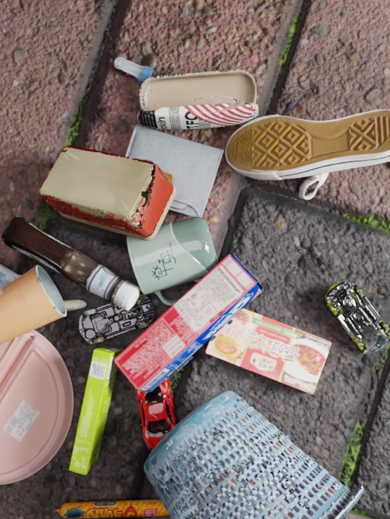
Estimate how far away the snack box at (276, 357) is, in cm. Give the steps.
Endpoints: (216, 332), (321, 373)
Physical size ≈ 15.1 cm
Apparent size = √((321 - 216)² + (373 - 332)²) = 113 px
Focal length ≈ 660 px
Depth = focal length · physical size / apparent size = 660 · 15.1 / 113 = 88.2 cm
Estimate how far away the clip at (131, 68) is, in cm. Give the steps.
Endpoints: (113, 61), (152, 75)
Physical size ≈ 5.9 cm
Apparent size = √((152 - 113)² + (75 - 61)²) = 41 px
Depth = focal length · physical size / apparent size = 660 · 5.9 / 41 = 95.0 cm
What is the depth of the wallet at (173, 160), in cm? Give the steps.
Endpoints: (125, 154), (215, 181)
Physical size ≈ 12.9 cm
Apparent size = √((215 - 125)² + (181 - 154)²) = 94 px
Depth = focal length · physical size / apparent size = 660 · 12.9 / 94 = 90.6 cm
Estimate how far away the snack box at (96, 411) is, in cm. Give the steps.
Endpoints: (108, 348), (80, 474)
Physical size ≈ 17.1 cm
Apparent size = √((108 - 80)² + (474 - 348)²) = 129 px
Depth = focal length · physical size / apparent size = 660 · 17.1 / 129 = 87.5 cm
